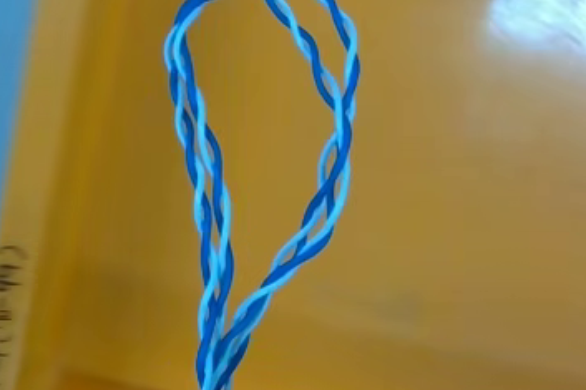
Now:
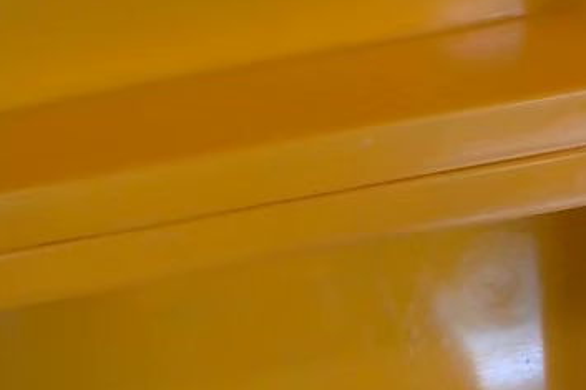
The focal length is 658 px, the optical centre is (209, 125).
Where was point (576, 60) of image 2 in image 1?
out of view
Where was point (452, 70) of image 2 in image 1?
out of view
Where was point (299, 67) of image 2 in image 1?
out of view
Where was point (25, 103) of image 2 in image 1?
out of view
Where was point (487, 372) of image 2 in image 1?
out of view
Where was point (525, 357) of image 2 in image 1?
out of view
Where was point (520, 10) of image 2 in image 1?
out of view
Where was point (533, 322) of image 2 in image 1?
out of view
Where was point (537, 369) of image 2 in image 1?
out of view
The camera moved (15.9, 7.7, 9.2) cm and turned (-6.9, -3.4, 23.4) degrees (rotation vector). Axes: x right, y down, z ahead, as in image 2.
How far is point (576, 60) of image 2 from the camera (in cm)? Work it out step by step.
Match in image 1: out of view, so can't triangulate
Depth by eye ≈ 17.9 cm
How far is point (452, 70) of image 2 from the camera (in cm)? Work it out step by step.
Match in image 1: out of view, so can't triangulate
Depth by eye ≈ 18.5 cm
